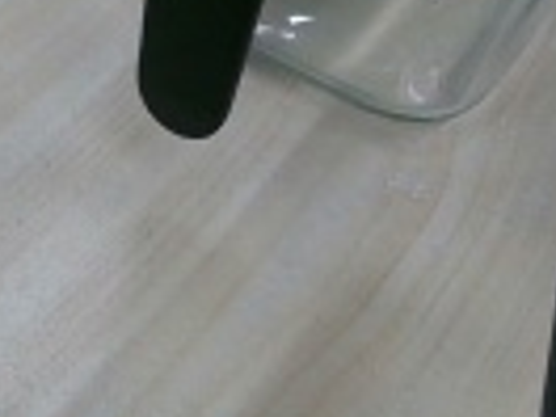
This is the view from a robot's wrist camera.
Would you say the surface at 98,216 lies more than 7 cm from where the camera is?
Yes.
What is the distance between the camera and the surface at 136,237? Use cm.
Approx. 15.0 cm.
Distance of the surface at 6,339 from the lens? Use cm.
Approx. 13.5 cm.
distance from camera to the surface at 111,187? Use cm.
Approx. 15.5 cm.
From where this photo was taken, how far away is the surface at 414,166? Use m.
Approx. 0.169 m.
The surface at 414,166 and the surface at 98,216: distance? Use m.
Approx. 0.058 m.
